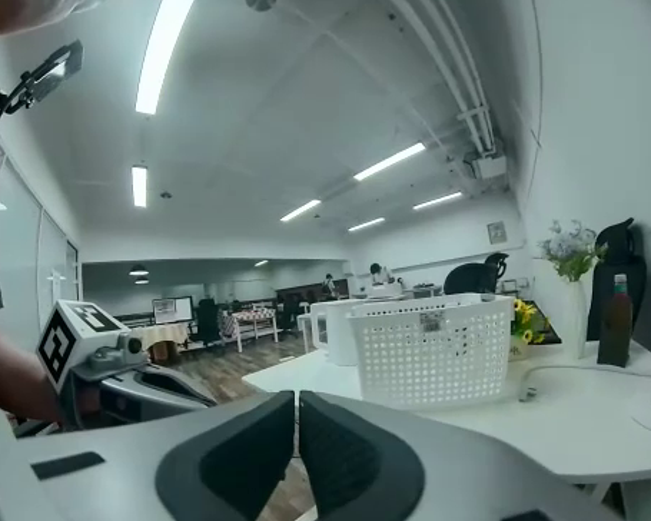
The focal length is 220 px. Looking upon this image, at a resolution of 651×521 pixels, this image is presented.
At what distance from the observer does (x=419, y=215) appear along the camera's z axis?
6.123m

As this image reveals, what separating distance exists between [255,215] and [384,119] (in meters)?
3.891

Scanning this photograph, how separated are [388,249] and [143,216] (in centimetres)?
648.2

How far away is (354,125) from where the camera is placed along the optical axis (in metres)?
3.450

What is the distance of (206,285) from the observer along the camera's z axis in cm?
500.7

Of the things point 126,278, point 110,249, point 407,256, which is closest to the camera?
point 110,249

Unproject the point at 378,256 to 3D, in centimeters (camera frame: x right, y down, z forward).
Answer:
(156.9, -11.6, 643.1)

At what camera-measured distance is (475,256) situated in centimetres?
560.0

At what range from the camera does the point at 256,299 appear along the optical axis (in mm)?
5503

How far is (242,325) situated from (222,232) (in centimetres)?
238.9

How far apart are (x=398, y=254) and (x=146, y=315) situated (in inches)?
278.11

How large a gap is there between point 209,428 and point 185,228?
562.8 cm

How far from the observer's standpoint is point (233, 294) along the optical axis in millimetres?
5273

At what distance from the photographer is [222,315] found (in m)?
4.258

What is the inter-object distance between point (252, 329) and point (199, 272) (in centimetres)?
203.2

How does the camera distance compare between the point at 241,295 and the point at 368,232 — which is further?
the point at 368,232

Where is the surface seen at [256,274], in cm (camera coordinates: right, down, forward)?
(-183.3, 35.0, 558.6)

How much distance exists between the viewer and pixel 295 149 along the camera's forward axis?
3847 mm

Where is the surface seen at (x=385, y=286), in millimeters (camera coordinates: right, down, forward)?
(1180, 504, 4197)

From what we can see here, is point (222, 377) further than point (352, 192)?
No

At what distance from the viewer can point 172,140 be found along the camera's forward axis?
278.8 centimetres

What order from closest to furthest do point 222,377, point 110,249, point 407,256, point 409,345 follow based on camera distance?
point 409,345 → point 222,377 → point 110,249 → point 407,256

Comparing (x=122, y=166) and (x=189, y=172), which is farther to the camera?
(x=189, y=172)
